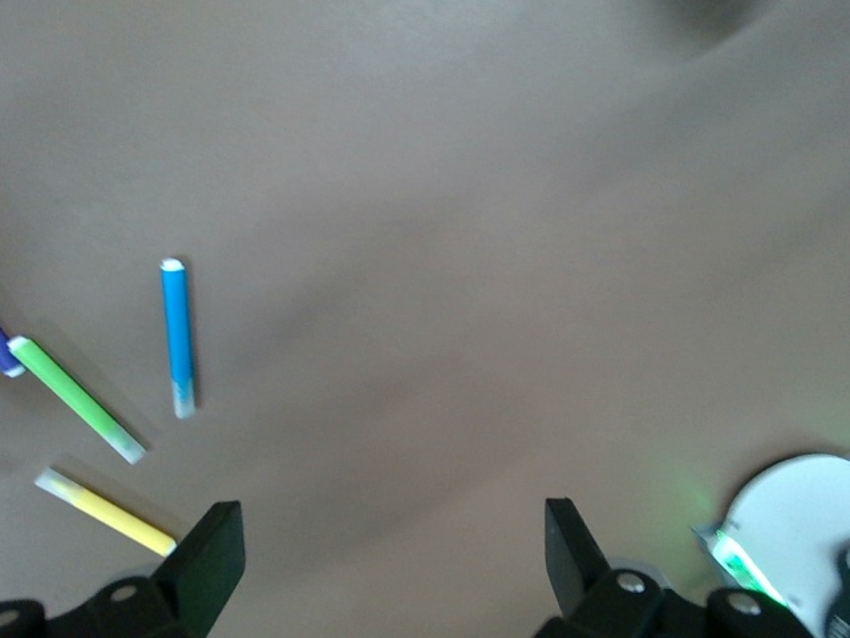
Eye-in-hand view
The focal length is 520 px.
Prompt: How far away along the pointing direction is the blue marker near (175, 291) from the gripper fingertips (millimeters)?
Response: 221 millimeters

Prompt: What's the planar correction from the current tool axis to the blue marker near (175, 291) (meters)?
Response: Left: 0.172 meters / up: 0.056 meters

